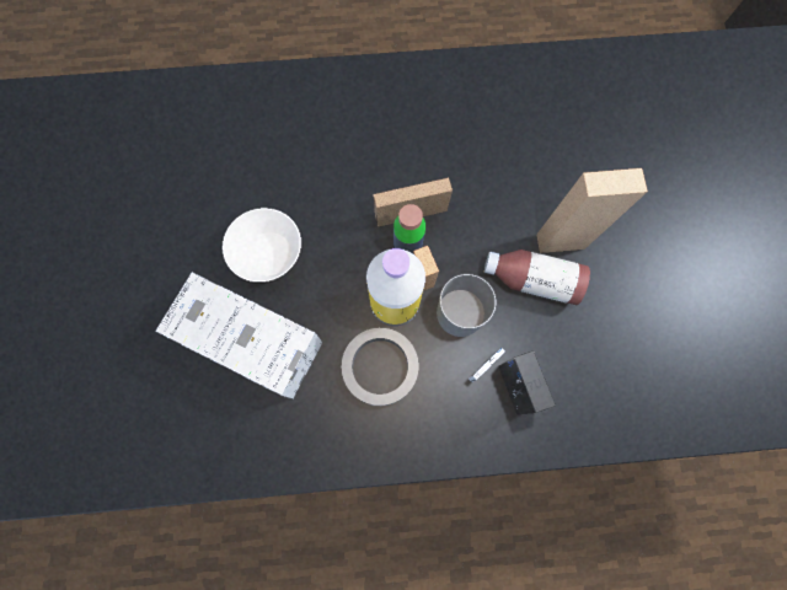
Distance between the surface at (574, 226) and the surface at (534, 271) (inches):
3.0
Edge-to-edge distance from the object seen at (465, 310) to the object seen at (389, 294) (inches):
0.9
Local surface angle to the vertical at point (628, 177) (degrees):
90
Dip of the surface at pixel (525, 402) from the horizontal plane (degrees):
89
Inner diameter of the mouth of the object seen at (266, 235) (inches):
4.1
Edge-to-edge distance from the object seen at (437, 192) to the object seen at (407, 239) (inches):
0.7
